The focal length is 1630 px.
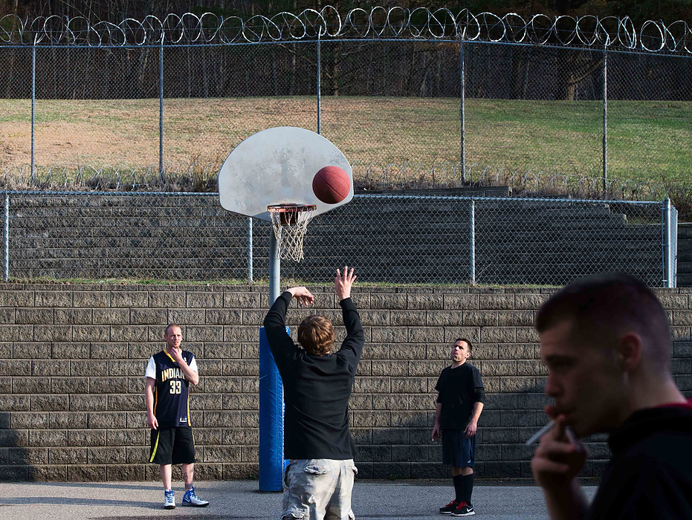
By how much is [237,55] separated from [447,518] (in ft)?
136

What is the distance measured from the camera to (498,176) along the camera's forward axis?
32187 millimetres

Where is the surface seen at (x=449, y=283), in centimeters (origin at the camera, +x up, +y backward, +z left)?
(-34, -2334, -148)

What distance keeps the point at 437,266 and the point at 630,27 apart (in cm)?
3526

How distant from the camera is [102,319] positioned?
19906mm

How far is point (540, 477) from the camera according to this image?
130 inches

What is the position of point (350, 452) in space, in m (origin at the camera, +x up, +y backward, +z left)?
(-1.16, -9.78, -0.03)

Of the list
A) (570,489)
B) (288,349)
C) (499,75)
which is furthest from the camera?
(499,75)

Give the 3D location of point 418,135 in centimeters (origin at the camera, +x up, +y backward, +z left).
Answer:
(349, -4559, -204)

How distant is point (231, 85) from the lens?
5619cm

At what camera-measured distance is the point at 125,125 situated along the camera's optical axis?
4809 centimetres

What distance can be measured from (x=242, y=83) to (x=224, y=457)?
37.9 m

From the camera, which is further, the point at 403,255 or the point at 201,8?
the point at 201,8

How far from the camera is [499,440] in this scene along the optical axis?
65.2ft

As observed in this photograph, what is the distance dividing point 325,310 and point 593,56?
34666 millimetres

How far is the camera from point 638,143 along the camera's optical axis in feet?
160

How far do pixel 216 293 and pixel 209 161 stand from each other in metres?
19.3

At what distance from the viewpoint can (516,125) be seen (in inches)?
1972

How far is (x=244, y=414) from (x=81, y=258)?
6549 mm

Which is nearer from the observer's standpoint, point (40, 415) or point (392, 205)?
point (40, 415)

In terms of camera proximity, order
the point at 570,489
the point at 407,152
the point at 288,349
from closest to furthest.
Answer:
the point at 570,489 → the point at 288,349 → the point at 407,152

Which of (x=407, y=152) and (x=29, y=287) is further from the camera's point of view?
(x=407, y=152)

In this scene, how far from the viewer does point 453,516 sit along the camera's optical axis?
15250 millimetres
